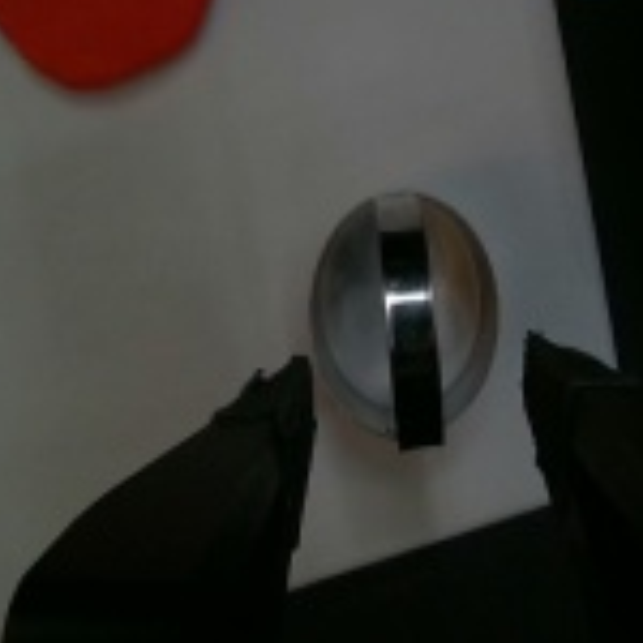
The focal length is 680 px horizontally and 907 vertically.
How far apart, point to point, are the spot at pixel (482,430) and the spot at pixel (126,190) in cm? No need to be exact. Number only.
13
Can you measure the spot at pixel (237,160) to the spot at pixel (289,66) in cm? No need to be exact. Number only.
3
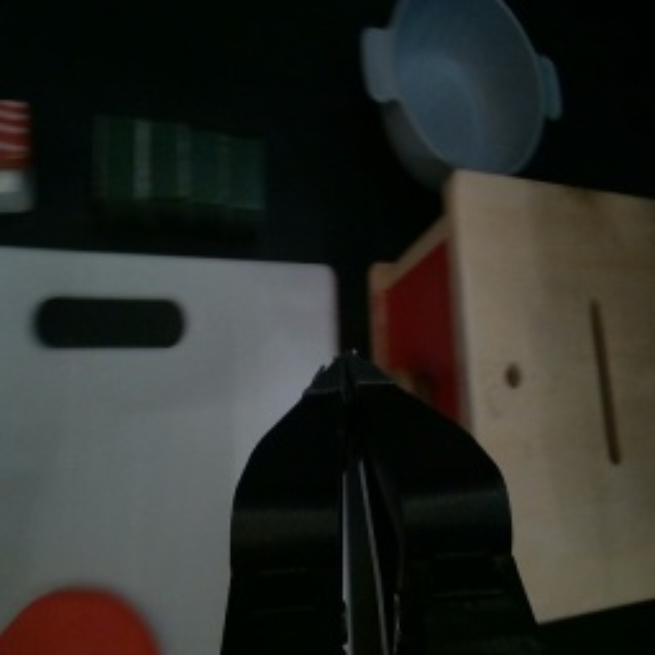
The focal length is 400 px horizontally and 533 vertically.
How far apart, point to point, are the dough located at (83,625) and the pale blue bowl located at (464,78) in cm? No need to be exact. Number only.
39
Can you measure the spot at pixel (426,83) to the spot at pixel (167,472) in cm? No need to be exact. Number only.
30
